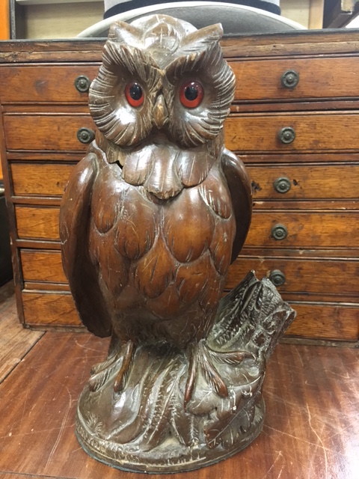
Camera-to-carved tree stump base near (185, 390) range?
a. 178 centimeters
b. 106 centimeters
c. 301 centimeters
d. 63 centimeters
d. 63 centimeters
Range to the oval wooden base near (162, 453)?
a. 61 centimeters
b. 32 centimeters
a. 61 centimeters
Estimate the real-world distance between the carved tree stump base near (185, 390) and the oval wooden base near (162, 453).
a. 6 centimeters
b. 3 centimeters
a. 6 centimeters
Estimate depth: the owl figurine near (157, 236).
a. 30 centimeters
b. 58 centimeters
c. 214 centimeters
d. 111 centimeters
b. 58 centimeters
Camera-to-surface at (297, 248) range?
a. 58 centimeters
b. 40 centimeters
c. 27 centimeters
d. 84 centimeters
d. 84 centimeters
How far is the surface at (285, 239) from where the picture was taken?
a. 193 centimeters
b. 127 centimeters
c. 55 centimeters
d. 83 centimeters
d. 83 centimeters
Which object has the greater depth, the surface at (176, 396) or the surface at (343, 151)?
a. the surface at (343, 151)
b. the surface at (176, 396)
a. the surface at (343, 151)
